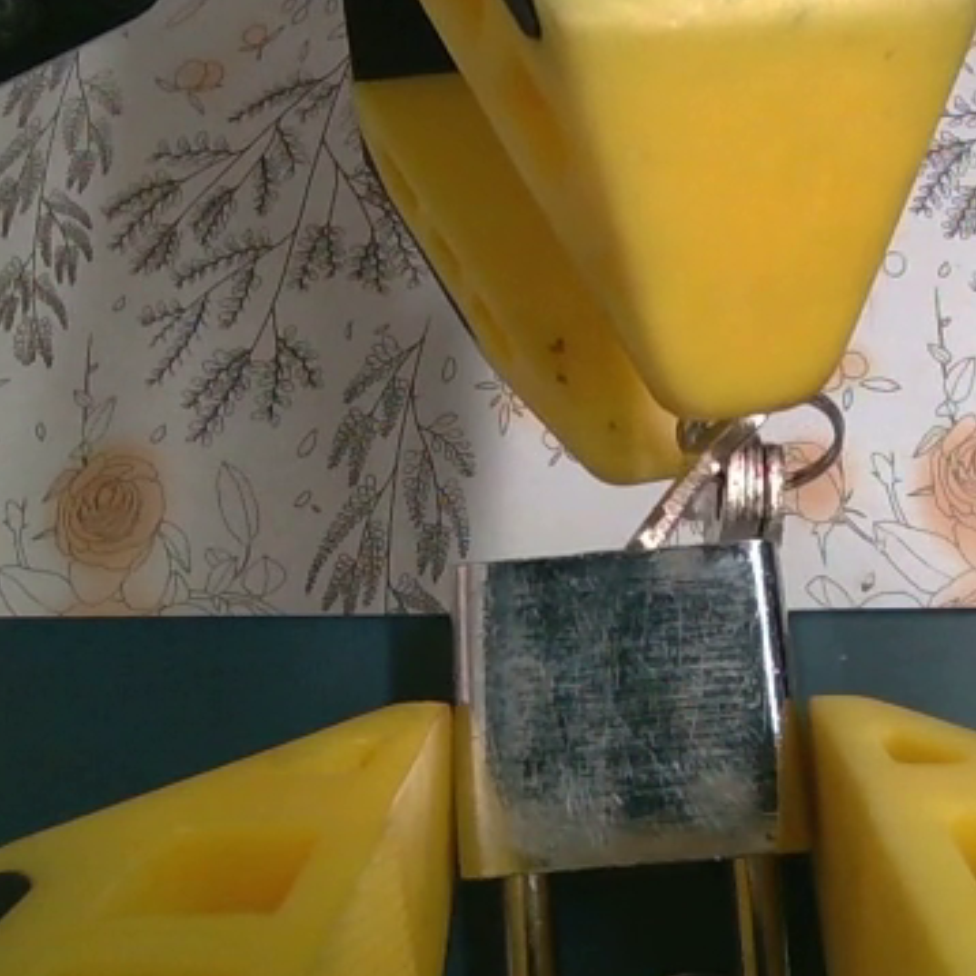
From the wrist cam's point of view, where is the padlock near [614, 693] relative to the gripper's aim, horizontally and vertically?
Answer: left by 1 mm and up by 8 mm
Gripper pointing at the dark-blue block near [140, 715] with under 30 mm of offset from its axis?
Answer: no
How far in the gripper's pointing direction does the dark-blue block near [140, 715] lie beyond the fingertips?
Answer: 11 mm
